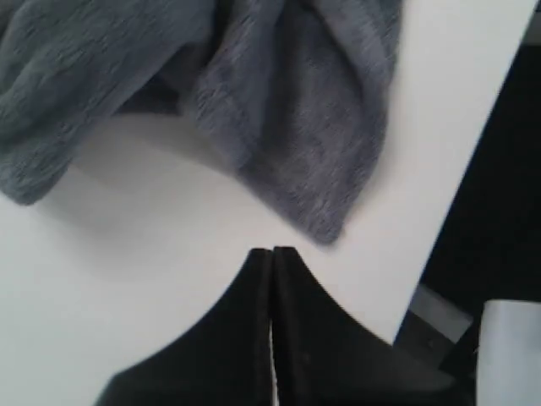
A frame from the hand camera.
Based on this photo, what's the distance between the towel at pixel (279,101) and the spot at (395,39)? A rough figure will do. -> 7 centimeters
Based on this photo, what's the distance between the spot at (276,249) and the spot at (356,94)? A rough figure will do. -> 15 centimeters
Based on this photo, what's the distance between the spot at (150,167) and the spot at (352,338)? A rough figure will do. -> 22 centimeters
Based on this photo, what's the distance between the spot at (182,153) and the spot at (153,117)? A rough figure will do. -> 3 centimeters
